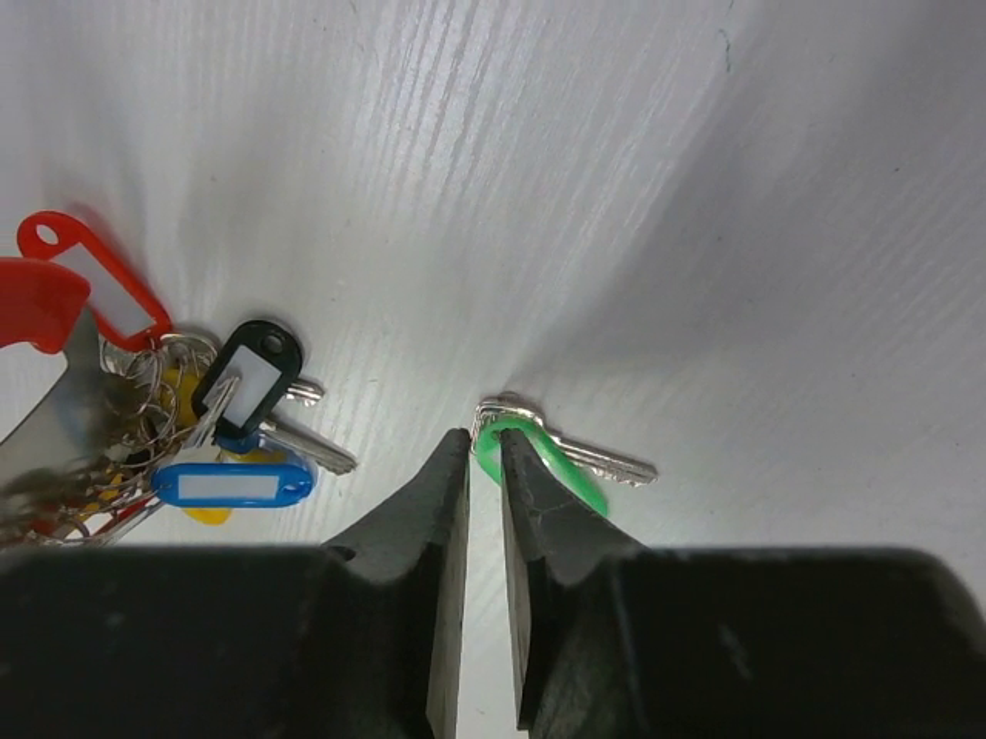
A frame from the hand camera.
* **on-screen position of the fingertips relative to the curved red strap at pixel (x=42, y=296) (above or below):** Below.
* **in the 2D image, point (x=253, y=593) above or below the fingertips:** Below.
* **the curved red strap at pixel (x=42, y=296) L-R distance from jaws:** Left: 104 millimetres.
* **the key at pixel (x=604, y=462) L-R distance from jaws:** Right: 33 millimetres.
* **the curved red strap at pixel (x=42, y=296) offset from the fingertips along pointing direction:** 21 millimetres.
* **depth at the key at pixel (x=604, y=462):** 167 millimetres.
